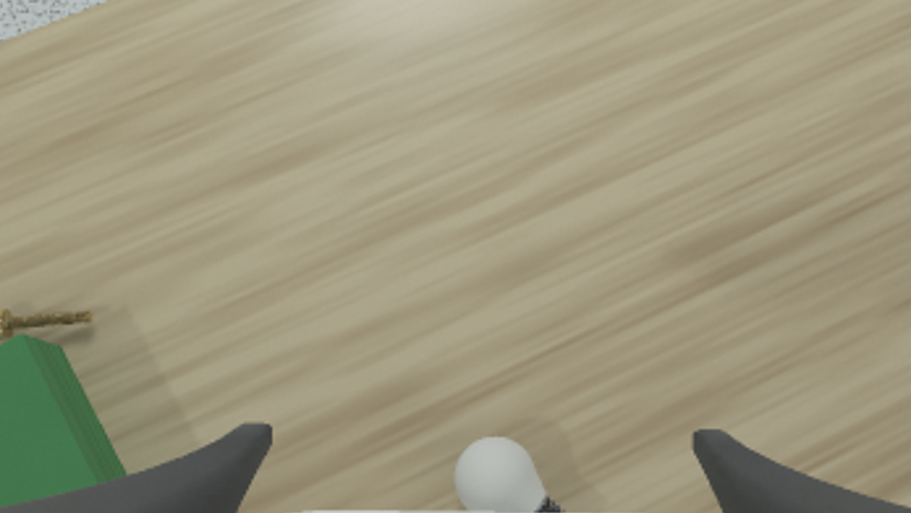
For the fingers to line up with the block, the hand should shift 13.3 centimeters left.
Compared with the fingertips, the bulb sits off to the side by 0.5 centimeters right.
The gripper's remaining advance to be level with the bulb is 10.0 centimeters.
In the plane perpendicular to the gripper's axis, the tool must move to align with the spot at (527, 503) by 1.2 centimeters right and 6.0 centimeters down.
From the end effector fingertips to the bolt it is 19.3 centimeters.
